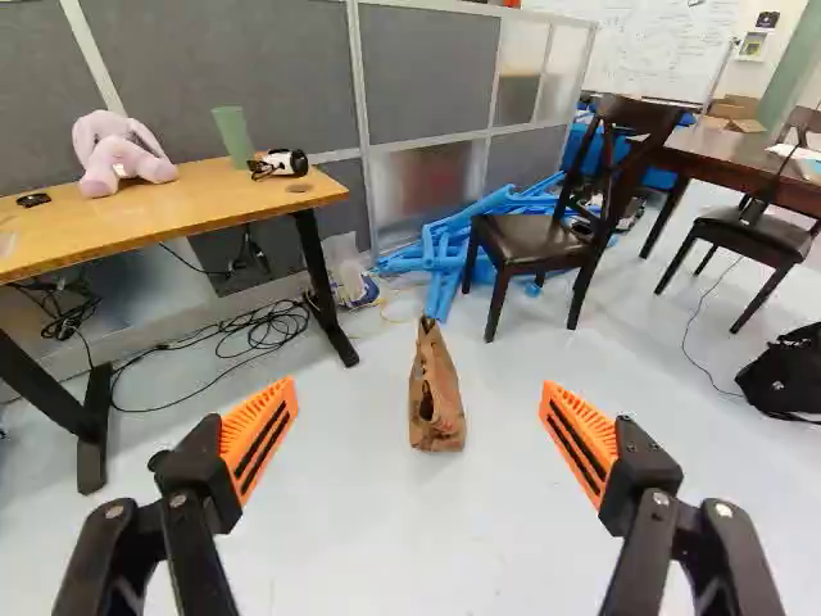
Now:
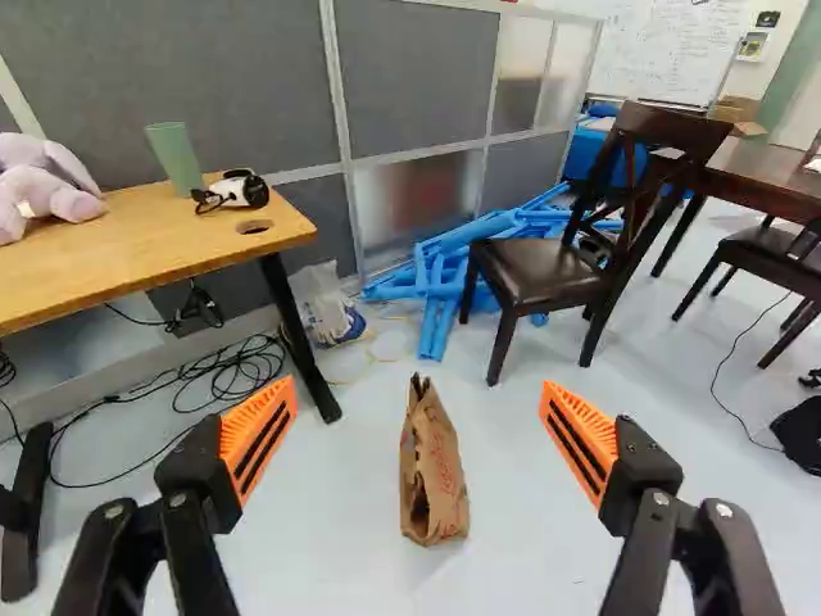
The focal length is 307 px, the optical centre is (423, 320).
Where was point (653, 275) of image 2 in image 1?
[642, 256]
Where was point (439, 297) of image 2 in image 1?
[444, 270]
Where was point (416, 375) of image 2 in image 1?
[424, 316]
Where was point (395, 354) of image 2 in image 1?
[404, 317]
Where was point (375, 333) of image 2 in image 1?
[386, 300]
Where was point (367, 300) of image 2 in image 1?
[380, 273]
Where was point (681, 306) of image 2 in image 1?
[662, 280]
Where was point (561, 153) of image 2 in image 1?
[559, 145]
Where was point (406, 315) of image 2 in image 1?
[413, 286]
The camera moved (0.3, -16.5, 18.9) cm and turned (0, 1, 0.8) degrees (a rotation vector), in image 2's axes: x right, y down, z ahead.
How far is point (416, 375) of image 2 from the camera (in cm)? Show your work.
Match in image 1: (424, 316)
Lens distortion: small
Corrected for the turn = (424, 316) rotated by (0, -1, -0.8) degrees = (419, 316)
Shift in y = 316 - 375 = -59 px
Pixels from centre = 316 - 320 = -4 px
Depth = (focal length × move down - pixels from centre × move ahead) / shift = (307 × (-16.5) - (-4) × 18.9) / (-59) = (-5065.5 - (-75.6)) / (-59) = -4989.9 / (-59) = 84.6 cm
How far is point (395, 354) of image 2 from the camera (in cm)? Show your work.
Match in image 1: (404, 317)
Lens distortion: small
Corrected for the turn = (404, 317) rotated by (0, -1, -0.8) degrees = (399, 317)
Shift in y = 317 - 354 = -37 px
Pixels from centre = 317 - 320 = -3 px
Depth = (focal length × move down - pixels from centre × move ahead) / shift = (307 × (-16.5) - (-3) × 18.9) / (-37) = (-5065.5 - (-56.7)) / (-37) = -5008.8 / (-37) = 135.4 cm
